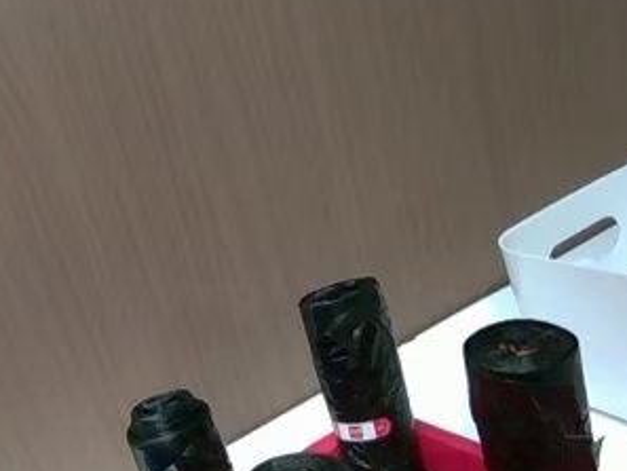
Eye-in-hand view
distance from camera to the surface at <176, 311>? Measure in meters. 0.591 m
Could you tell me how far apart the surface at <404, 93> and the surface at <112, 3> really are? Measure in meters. 0.248 m
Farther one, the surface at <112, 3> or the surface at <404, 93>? the surface at <404, 93>
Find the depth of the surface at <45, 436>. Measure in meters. 0.543 m
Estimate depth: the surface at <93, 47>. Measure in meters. 0.534 m
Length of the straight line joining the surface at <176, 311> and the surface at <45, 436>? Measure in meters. 0.126 m
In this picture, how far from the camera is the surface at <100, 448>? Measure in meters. 0.569 m
